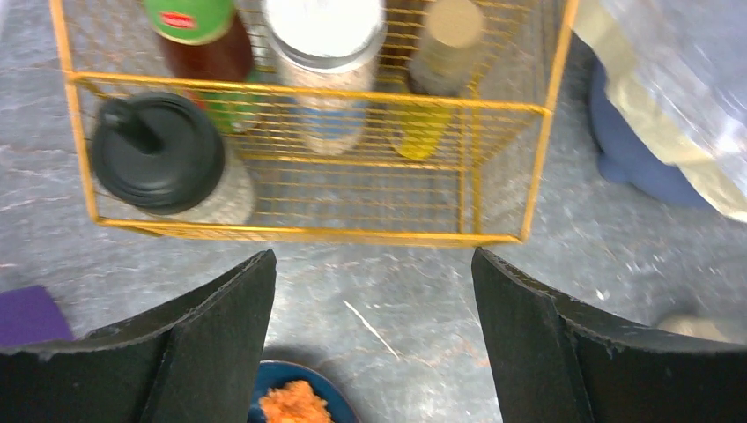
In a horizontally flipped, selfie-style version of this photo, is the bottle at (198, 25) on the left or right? Right
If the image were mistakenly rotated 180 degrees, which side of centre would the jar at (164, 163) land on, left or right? Right
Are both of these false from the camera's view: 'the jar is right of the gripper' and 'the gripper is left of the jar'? Yes
